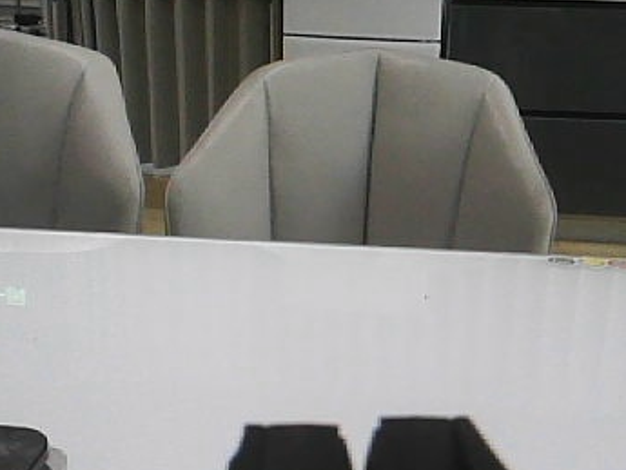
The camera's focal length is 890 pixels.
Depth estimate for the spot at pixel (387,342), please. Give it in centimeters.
68.3 cm

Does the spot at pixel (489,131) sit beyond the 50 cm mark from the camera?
yep

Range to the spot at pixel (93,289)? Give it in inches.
30.7 in

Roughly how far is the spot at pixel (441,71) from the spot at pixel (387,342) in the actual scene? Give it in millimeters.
606 mm

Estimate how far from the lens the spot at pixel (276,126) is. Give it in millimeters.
1184 mm

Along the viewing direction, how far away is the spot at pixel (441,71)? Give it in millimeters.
1195 mm

